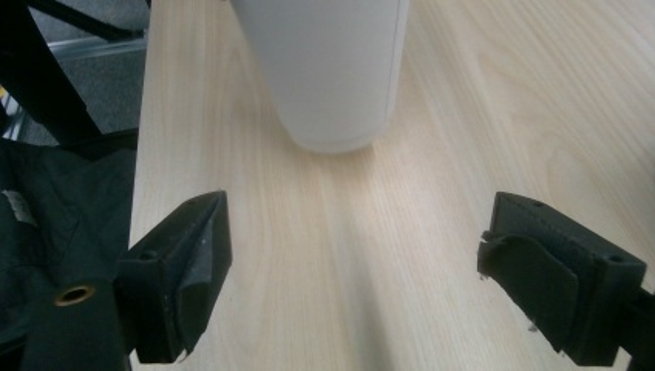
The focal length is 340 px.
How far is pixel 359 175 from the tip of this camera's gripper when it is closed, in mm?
92

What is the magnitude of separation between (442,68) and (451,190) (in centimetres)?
9.7

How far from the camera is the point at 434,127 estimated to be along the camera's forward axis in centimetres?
21.8

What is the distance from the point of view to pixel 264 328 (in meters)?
0.166

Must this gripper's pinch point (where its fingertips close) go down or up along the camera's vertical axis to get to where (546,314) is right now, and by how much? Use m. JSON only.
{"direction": "down", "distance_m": 0.022}

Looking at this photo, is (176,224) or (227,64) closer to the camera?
(176,224)

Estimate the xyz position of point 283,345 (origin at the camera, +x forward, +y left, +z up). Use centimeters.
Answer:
(16.3, 2.1, -7.8)

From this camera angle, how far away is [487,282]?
174 millimetres

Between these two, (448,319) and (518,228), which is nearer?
(518,228)

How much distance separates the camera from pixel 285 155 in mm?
211

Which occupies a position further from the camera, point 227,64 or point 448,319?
point 227,64

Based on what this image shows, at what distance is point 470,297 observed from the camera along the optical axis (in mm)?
171

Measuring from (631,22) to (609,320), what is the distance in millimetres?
303

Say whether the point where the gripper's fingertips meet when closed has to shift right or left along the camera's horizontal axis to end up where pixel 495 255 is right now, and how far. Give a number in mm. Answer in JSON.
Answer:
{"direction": "right", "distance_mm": 35}

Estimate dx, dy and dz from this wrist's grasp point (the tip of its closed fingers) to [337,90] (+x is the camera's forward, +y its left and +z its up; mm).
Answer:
(43, 4, 50)

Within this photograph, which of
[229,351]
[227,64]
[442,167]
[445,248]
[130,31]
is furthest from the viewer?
[130,31]

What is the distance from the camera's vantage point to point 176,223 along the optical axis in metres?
0.074

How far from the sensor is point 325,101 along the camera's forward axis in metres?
0.161

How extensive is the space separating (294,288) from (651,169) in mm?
223

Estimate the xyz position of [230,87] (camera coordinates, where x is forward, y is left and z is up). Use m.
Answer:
(0.236, 0.068, 0.069)

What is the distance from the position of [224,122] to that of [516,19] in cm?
23.7

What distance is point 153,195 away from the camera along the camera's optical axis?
200 mm

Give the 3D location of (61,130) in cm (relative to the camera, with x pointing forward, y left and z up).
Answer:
(42.6, 34.0, 7.0)

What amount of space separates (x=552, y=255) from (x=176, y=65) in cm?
25.9

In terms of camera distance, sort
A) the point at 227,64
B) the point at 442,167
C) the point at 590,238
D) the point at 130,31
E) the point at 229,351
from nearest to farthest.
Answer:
the point at 590,238, the point at 229,351, the point at 442,167, the point at 227,64, the point at 130,31

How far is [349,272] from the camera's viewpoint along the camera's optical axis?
17.8cm

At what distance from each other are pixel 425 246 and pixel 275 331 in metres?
0.090
